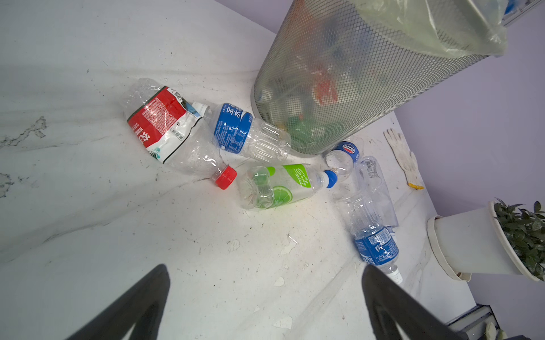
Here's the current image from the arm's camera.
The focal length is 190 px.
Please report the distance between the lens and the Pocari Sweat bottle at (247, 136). 29.0 cm
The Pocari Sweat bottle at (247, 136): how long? 14.4 cm
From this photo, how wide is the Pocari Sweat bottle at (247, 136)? 6.4 cm
